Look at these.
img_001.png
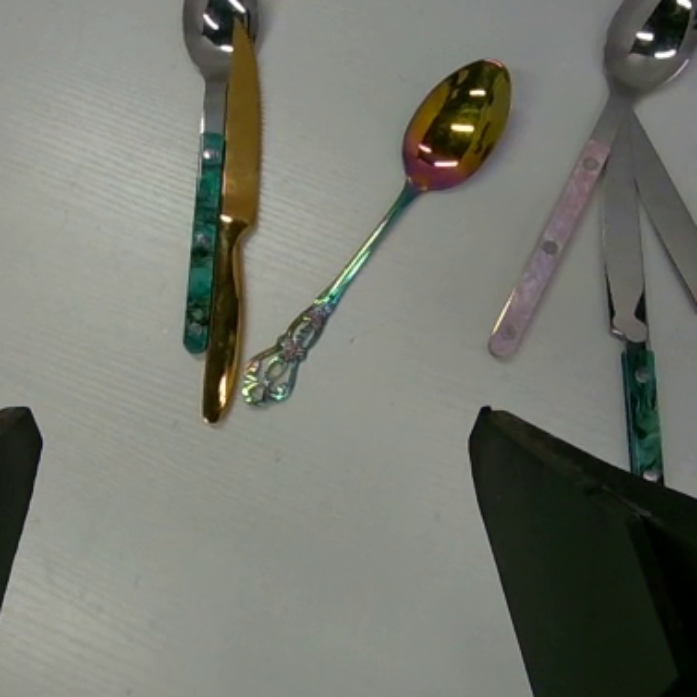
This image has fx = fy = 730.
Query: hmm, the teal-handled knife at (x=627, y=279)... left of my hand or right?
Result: Right.
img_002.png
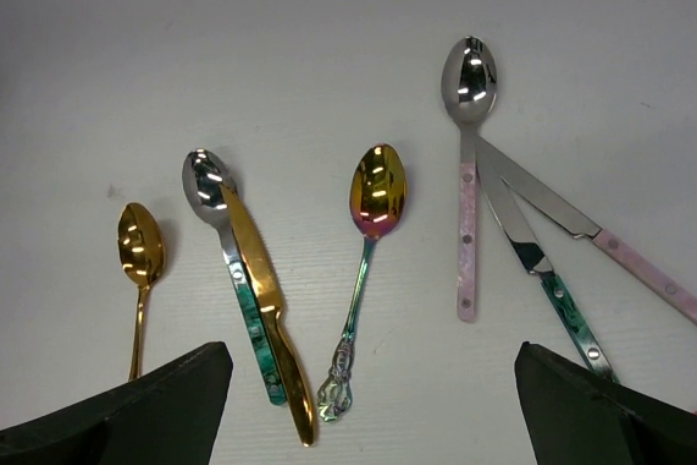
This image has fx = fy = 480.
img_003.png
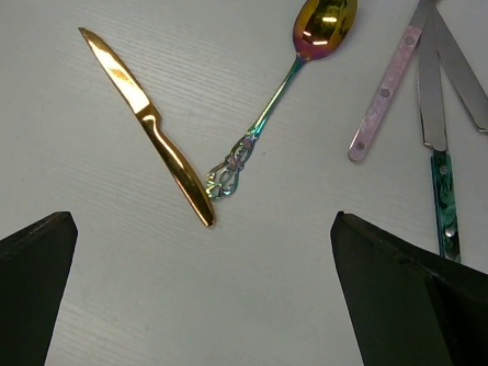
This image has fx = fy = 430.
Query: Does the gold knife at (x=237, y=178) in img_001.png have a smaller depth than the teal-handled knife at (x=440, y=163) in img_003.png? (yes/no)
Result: No.
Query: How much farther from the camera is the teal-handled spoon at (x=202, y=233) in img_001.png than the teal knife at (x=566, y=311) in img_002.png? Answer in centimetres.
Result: 5.1 cm.
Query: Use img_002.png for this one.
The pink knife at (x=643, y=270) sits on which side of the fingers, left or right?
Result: Right.
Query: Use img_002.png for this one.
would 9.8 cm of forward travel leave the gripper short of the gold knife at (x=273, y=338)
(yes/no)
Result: Yes.
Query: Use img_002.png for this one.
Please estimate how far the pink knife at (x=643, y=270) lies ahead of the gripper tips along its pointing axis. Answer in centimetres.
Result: 13.6 cm.
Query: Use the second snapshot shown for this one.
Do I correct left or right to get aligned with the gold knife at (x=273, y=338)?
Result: Left.
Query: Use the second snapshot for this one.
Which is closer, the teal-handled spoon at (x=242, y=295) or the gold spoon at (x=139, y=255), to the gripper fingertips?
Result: The teal-handled spoon.
